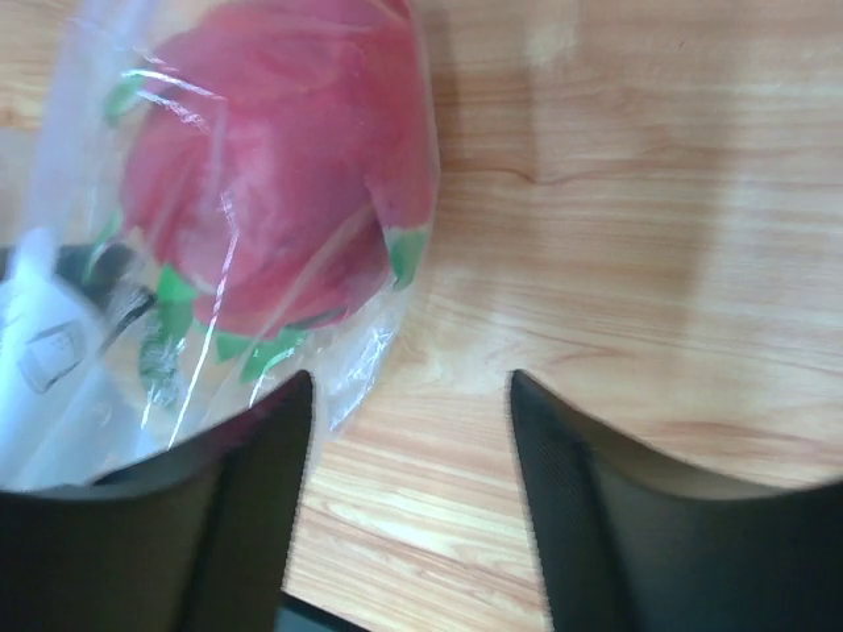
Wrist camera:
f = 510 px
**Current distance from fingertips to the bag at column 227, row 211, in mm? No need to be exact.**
Something like 73 mm.

